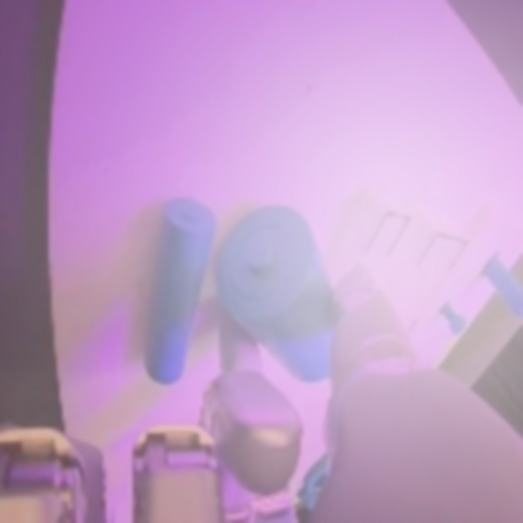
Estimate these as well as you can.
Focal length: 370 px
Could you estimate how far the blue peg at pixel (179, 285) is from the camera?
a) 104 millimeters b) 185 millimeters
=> a)
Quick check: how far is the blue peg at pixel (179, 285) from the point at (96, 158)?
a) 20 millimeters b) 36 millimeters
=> b)
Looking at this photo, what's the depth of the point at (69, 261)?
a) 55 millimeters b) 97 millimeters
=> b)
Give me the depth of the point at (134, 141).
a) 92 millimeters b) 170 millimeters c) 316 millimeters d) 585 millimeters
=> a)
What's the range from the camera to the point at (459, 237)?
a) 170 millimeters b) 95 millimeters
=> a)
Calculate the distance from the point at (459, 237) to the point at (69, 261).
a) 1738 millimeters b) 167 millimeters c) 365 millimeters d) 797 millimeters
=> b)
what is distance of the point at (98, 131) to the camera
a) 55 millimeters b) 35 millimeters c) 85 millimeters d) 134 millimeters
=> c)
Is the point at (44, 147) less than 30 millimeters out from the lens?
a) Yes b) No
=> b)
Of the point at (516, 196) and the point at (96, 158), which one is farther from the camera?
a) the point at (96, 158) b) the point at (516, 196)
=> b)
